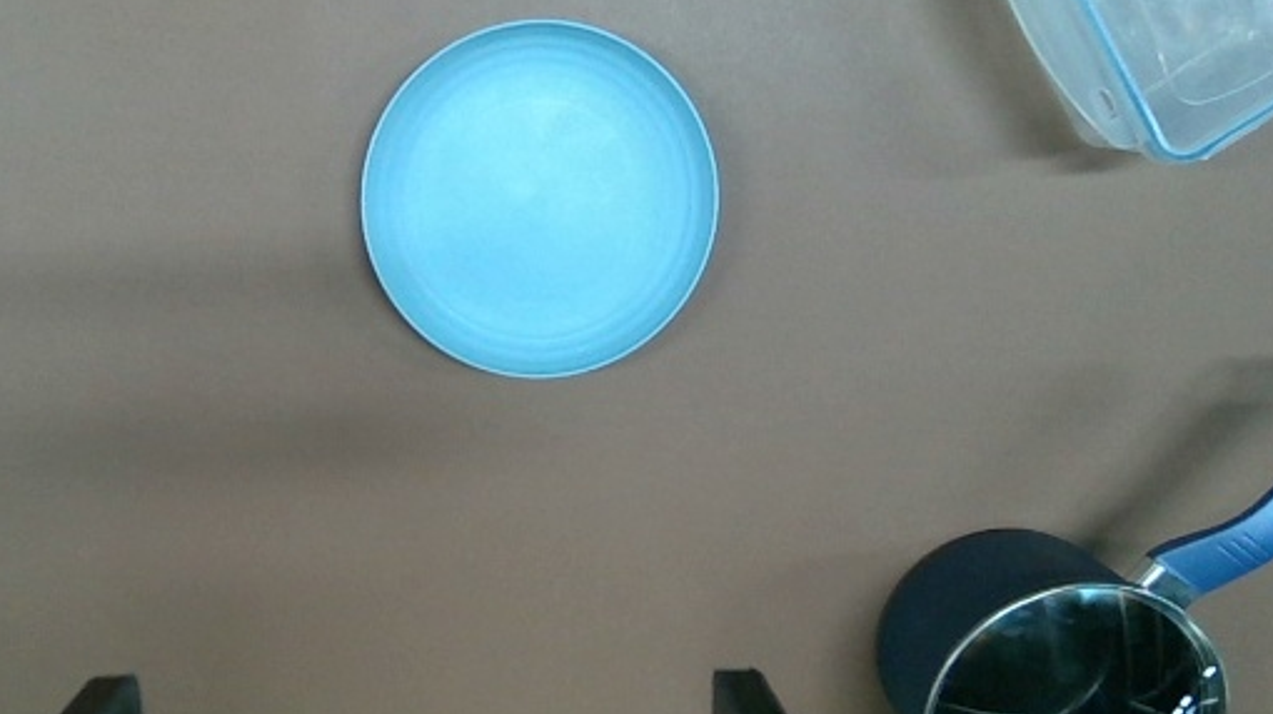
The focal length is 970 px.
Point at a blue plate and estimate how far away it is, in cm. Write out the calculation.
Location: (542, 168)
Opposite edges: (363, 198), (717, 198)
Apparent size = 717 - 363 = 354 px
Real size: about 20.2 cm
Depth = focal length * real size / apparent size = 970 * 20.2 / 354 = 55.4 cm
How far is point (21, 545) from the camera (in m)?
0.601
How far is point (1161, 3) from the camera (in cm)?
48.2
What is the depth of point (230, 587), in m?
0.607
